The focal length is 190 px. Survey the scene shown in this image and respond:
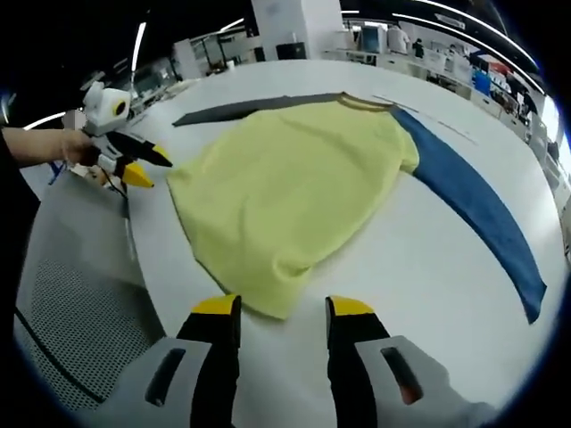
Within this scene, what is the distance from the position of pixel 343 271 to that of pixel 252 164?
17.0cm

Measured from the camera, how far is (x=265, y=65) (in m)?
0.95

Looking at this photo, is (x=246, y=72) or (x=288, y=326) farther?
(x=246, y=72)

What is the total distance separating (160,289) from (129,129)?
3.608 feet

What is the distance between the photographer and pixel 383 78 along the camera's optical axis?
0.49 m

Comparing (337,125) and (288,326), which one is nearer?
(288,326)

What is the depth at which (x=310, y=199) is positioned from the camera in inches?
7.23

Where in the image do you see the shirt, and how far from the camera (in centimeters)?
(285, 178), 20.8 centimeters

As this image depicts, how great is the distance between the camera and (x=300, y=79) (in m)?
0.52

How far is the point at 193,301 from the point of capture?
143 millimetres

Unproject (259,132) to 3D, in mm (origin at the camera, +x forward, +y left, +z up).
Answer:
(293, 38, 138)

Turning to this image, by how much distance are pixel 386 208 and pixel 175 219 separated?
0.790 ft

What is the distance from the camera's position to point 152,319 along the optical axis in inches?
5.39

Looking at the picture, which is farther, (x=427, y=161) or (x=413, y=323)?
(x=427, y=161)

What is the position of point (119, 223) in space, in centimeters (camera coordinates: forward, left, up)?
(23.4, 27.5, -1.4)

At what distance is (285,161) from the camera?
228mm

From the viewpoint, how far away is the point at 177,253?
178mm

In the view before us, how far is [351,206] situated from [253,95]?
0.47m
